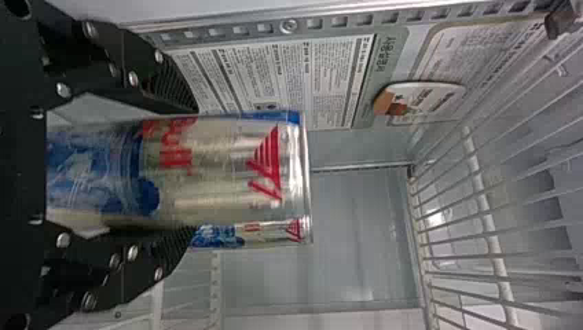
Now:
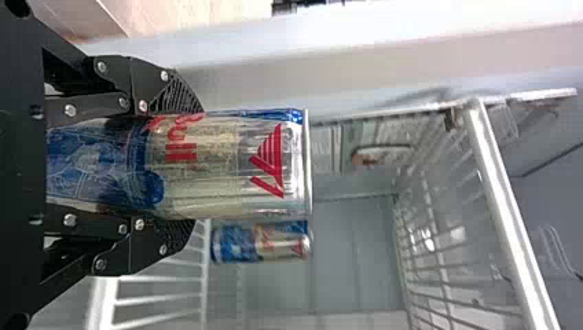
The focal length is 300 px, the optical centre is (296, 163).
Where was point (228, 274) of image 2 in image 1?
[201, 263]
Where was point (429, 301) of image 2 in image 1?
[463, 300]
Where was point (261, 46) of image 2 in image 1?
out of view
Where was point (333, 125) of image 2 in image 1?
[361, 33]
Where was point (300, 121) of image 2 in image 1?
moved
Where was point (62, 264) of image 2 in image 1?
on the gripper
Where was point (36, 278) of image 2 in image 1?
on the gripper
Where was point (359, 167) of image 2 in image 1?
[379, 119]
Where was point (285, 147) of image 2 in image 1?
moved
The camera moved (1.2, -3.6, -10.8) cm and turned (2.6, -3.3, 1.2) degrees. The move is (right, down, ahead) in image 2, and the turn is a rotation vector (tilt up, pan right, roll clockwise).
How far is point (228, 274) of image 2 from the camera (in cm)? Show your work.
In image 1: (201, 263)
Lens distortion: small
With the camera's turn undone = (201, 263) rotated by (-2.6, 3.3, -1.2) degrees = (221, 278)
Disparity in x = 221 − 228 = -7 px, too small to triangulate
Depth by eye ≈ 48.3 cm
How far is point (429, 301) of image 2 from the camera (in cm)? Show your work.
In image 1: (463, 300)
Lens distortion: small
With the camera's turn undone = (463, 300) rotated by (-2.6, 3.3, -1.2) degrees = (494, 318)
Disparity in x = 494 − 429 = 65 px
Pixels from centre = 494 − 296 = 198 px
Depth = (focal length × move right − pixels from centre × move ahead) ÷ disparity = (300 × 1.2 − 198 × (-10.8)) ÷ 65 = (360 − (-2138.4)) ÷ 65 = 2498.4 ÷ 65 = 38.4 cm
